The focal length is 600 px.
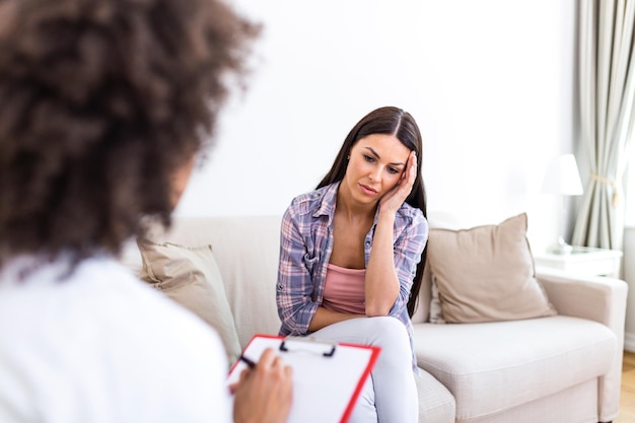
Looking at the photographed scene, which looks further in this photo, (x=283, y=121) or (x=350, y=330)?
(x=283, y=121)

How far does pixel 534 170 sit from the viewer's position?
3.66 metres

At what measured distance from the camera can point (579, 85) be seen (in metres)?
3.87

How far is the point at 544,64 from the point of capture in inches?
145

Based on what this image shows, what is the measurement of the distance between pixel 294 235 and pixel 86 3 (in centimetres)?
130

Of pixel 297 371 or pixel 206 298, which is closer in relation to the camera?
pixel 297 371

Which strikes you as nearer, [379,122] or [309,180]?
[379,122]

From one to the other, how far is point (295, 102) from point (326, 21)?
0.41 metres

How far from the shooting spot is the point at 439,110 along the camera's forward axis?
3.14m

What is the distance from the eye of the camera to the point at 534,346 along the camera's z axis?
2.10 meters

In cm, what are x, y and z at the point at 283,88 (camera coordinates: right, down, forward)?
(-14, -52, 252)

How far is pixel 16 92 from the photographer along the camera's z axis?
1.61 feet

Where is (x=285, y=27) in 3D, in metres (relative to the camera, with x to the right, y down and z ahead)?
(-0.13, -0.77, 2.50)

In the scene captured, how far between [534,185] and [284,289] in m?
2.43

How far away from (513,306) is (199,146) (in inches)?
84.2

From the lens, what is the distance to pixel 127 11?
502 millimetres

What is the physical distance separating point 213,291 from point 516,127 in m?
2.46

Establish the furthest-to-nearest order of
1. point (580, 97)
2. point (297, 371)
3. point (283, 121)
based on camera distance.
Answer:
point (580, 97), point (283, 121), point (297, 371)

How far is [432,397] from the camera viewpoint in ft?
5.83

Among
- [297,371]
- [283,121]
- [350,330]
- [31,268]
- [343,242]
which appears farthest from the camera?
[283,121]

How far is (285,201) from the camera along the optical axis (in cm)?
258

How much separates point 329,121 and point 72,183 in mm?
2243

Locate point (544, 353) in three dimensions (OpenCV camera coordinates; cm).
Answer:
(79, 50, 209)
